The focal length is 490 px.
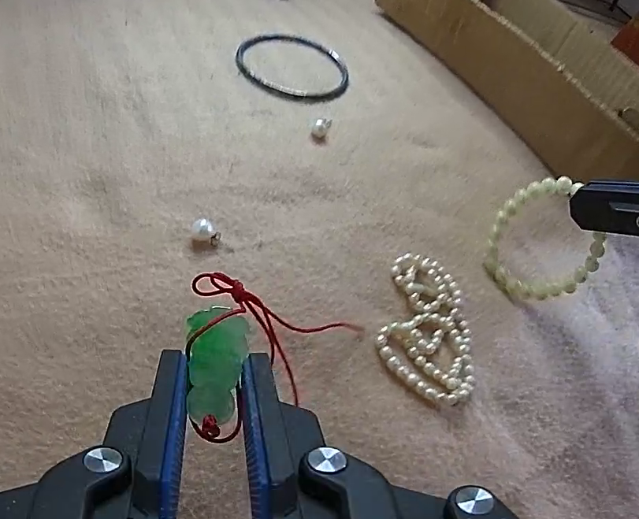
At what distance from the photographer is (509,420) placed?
188mm

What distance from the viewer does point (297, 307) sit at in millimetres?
188

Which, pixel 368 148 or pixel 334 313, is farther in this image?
pixel 368 148

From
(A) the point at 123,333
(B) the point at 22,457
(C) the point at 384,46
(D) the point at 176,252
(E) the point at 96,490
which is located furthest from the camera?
(C) the point at 384,46

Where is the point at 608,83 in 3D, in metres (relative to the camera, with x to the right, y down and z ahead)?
(0.279, -0.154, 0.373)

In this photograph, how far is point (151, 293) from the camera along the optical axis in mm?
172

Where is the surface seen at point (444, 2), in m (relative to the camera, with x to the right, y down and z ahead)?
(0.098, -0.178, 0.305)

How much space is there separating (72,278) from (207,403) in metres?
0.087

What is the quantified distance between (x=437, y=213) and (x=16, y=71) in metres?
0.245

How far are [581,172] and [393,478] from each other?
22.7 cm

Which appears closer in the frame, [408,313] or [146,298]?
[146,298]

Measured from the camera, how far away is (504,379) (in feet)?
0.651

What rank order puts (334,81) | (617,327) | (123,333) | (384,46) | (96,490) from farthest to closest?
(384,46) → (334,81) → (617,327) → (123,333) → (96,490)

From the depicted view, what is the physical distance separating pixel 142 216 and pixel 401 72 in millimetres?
215

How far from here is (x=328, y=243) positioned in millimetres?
210

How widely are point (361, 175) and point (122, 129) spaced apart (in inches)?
4.75

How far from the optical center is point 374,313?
197mm

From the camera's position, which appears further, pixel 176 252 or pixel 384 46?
pixel 384 46

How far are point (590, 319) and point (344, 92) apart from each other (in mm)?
194

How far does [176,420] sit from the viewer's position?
0.090 meters

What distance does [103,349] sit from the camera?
0.154m

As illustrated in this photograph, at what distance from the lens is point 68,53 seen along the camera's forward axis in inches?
9.46

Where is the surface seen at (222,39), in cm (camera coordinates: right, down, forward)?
(-5.7, -14.2, 28.5)
